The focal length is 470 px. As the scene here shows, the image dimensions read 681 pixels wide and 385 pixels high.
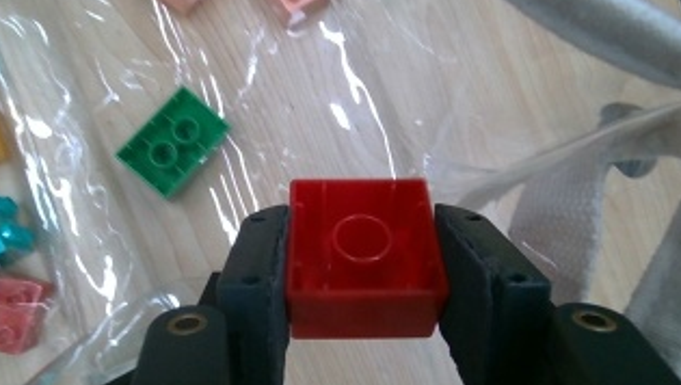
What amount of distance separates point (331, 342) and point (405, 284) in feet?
0.564

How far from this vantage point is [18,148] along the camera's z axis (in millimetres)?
228

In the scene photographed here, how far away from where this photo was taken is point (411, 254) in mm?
97

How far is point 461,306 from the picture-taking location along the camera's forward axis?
0.084 m

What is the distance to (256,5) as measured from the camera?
26.6cm

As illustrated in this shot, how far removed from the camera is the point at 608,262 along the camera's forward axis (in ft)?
0.984

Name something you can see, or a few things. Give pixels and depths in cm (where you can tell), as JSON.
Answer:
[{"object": "red brick", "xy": [362, 260], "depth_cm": 9.2}, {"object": "see-through bag", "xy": [623, 48]}]

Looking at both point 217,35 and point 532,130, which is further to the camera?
point 532,130

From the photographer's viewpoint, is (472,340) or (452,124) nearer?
(472,340)

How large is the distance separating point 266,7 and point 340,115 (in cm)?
7.4

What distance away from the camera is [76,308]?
0.225 metres

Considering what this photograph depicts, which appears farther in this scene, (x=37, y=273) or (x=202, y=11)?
(x=202, y=11)

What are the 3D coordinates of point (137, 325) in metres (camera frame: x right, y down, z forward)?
(-0.103, 0.067, 0.231)

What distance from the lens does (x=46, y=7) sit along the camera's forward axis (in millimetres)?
240

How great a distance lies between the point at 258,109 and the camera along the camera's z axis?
25.9 centimetres

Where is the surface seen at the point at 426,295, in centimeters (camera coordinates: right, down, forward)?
(1.6, 2.0, 8.9)

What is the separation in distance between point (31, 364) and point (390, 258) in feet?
0.698

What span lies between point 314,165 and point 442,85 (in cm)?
9.4
